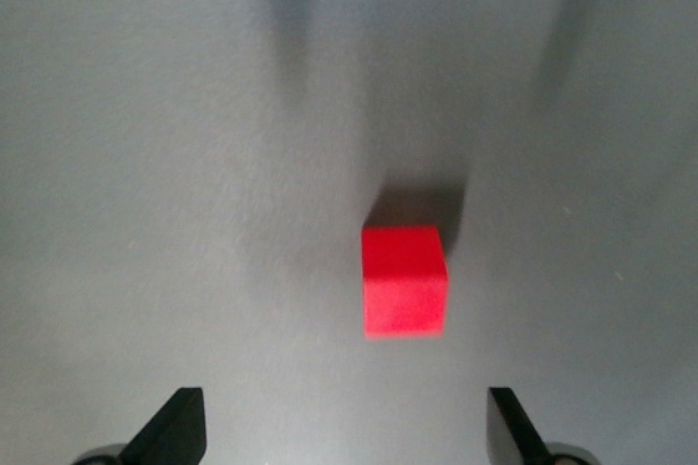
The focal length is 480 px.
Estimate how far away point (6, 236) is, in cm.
21.2
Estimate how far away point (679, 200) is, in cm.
21.2
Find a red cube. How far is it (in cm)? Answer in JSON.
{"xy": [404, 270], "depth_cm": 19.2}
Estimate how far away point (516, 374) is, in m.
0.288
